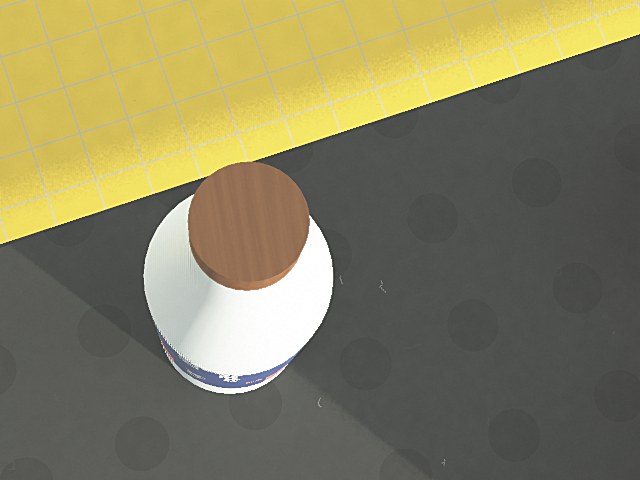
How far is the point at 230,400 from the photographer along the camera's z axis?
532mm

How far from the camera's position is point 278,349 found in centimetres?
39.1

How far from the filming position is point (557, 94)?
1.863 ft

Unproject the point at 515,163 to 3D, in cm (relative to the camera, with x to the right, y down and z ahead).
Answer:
(8.7, -3.4, 56.1)

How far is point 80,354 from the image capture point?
529mm

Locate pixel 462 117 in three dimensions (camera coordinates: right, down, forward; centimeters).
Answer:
(6.3, -5.4, 56.2)

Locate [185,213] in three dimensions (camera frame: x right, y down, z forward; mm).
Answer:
(-41, -8, 386)

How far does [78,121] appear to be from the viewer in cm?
146.2

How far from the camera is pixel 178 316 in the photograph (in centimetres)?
38.1

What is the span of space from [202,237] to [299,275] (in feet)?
0.211

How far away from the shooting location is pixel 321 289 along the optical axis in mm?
392

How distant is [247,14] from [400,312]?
1010 mm

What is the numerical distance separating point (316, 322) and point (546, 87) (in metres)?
0.220

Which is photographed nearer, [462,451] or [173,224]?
[173,224]

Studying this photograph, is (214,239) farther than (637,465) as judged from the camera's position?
No

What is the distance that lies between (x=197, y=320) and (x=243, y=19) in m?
1.163

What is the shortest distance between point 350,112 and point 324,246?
1.103 meters

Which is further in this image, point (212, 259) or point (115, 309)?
point (115, 309)

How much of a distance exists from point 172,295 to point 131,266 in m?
0.164

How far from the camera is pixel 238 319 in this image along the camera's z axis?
1.198ft

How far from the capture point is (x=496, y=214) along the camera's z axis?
55.6 cm

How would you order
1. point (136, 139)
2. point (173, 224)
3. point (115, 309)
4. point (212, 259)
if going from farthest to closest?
point (136, 139) → point (115, 309) → point (173, 224) → point (212, 259)

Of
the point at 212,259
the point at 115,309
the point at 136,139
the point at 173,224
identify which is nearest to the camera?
the point at 212,259
